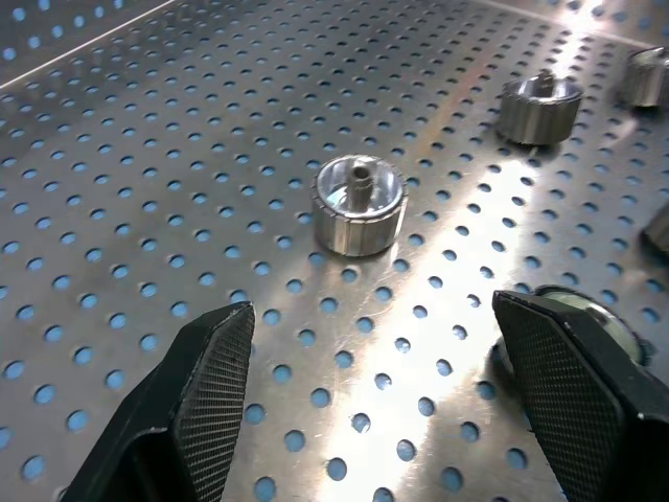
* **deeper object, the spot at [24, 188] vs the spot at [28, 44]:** the spot at [28, 44]
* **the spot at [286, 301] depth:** 6 in
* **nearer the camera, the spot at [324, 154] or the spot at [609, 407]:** the spot at [609, 407]
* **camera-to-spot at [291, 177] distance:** 8 in
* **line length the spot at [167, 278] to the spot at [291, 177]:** 3 in
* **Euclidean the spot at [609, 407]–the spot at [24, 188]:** 9 in
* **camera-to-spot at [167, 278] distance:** 6 in
